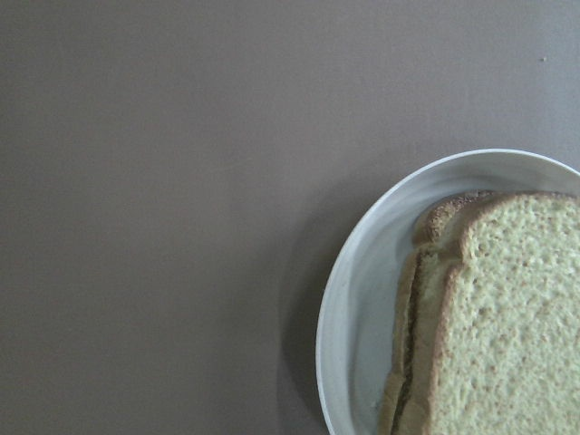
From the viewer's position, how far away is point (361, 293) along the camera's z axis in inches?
8.80

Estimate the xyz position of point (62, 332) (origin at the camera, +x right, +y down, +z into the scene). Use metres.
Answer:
(-0.111, 0.055, 0.205)

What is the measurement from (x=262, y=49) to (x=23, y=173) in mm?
135

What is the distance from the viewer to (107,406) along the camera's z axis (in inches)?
8.17

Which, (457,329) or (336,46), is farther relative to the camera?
(336,46)

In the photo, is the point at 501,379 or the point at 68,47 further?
the point at 68,47

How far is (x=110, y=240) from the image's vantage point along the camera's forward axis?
210 millimetres

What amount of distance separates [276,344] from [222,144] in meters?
0.109

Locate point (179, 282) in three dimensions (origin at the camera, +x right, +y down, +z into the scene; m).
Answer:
(-0.056, 0.032, 0.215)

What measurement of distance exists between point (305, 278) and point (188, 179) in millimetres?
81

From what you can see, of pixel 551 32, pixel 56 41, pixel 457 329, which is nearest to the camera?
pixel 457 329

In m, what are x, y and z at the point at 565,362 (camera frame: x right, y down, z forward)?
(0.125, 0.065, 0.190)

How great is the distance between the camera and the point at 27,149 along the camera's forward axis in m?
0.204

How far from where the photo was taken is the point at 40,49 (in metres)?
0.206

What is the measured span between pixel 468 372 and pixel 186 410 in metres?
0.137

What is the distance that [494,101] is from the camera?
25.1 centimetres

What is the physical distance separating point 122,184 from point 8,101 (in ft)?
0.217

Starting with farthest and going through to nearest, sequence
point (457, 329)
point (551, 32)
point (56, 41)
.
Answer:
point (551, 32) → point (56, 41) → point (457, 329)

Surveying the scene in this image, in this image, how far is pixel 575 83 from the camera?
26.2 cm

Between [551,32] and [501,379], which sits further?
[551,32]

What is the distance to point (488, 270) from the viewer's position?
182mm

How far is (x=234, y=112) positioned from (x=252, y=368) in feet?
0.441

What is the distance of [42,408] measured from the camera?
20.2cm
